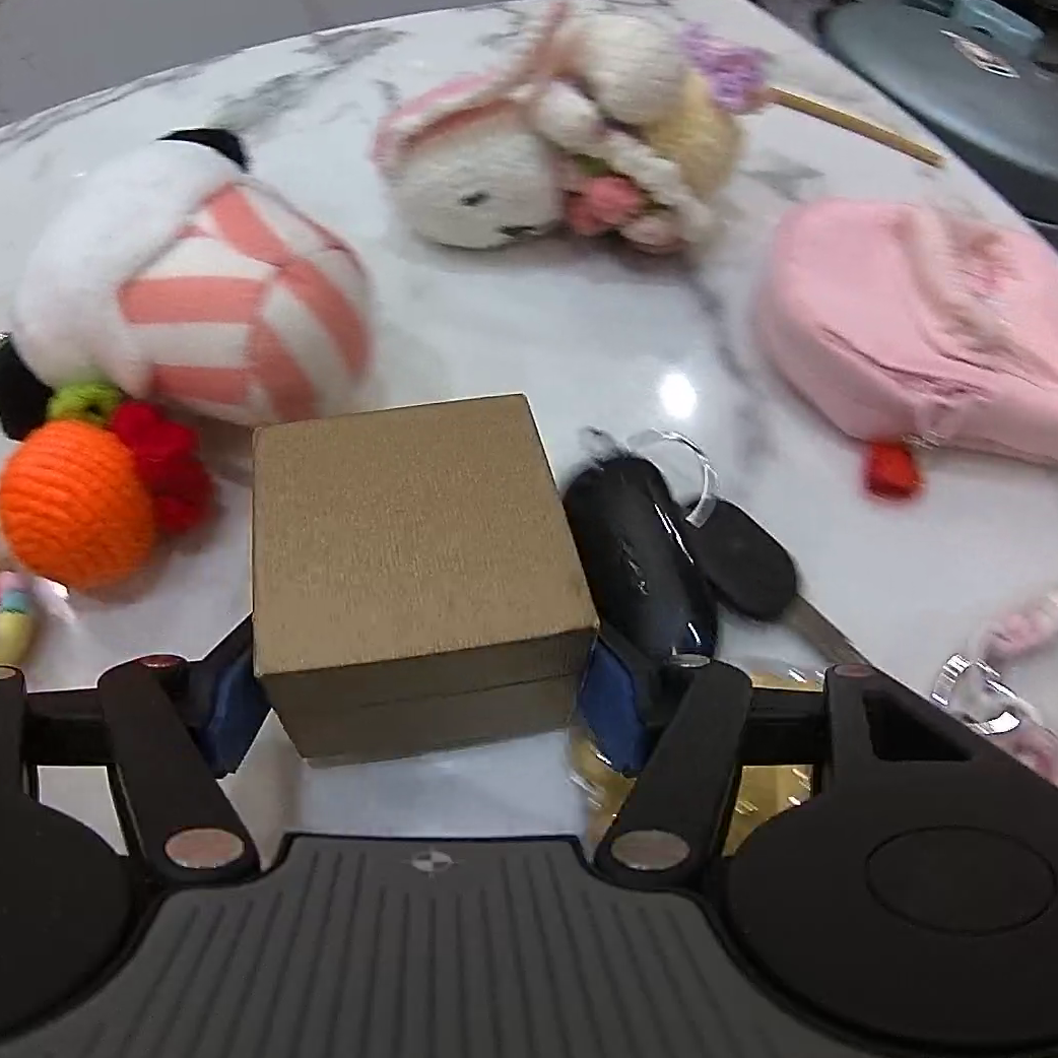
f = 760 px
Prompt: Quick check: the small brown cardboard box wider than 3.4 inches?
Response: Nope

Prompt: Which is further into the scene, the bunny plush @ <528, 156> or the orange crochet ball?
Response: The bunny plush

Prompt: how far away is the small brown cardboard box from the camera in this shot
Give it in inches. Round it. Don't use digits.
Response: Five inches

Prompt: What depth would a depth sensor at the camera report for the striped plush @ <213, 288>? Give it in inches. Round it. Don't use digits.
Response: Six inches

